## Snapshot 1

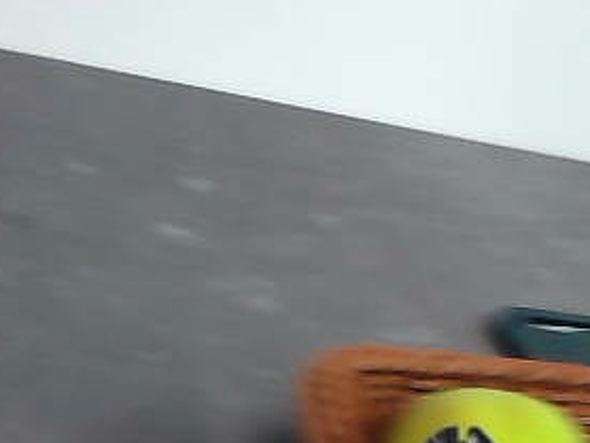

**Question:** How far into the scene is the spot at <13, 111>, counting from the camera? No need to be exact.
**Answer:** 64 cm.

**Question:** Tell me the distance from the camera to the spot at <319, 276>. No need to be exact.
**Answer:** 53 cm.

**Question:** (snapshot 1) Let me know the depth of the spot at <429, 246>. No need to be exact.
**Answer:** 61 cm.

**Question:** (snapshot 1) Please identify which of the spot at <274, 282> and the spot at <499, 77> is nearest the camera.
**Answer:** The spot at <274, 282>.

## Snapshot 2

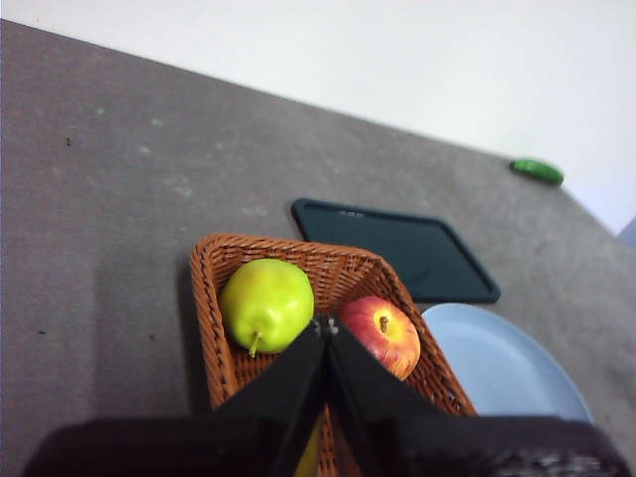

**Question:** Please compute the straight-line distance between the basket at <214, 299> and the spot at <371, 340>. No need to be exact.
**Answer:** 12 cm.

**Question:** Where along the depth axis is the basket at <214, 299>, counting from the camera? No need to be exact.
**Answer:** 31 cm.

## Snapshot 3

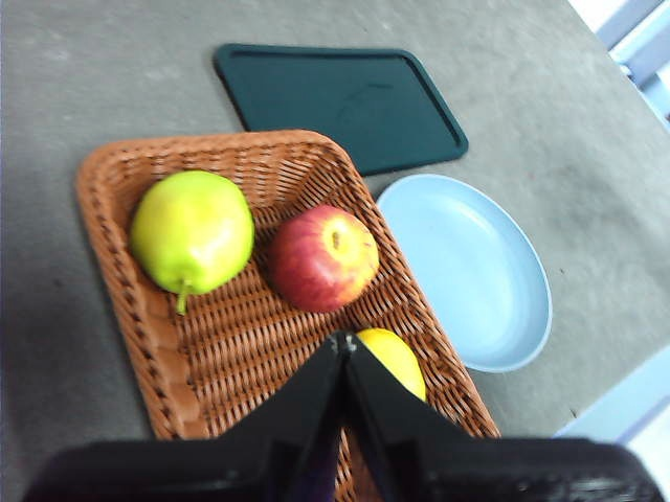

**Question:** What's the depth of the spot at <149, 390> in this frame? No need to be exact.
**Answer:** 24 cm.

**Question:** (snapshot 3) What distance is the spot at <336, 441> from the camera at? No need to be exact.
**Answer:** 11 cm.

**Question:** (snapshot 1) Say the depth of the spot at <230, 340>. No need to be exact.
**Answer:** 45 cm.

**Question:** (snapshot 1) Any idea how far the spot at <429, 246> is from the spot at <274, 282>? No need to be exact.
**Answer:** 13 cm.

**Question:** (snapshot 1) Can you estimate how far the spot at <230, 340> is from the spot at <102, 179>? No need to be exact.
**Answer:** 17 cm.

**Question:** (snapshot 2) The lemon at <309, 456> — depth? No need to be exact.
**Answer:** 10 cm.

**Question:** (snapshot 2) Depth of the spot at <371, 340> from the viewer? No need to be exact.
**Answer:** 33 cm.

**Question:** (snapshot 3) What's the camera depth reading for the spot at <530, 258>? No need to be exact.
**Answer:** 50 cm.

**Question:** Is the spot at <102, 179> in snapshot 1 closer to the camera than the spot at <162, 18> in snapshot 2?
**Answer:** Yes.

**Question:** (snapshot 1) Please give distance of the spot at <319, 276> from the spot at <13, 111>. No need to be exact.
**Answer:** 24 cm.

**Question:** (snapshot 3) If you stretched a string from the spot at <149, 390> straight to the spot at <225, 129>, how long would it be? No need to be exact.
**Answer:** 26 cm.

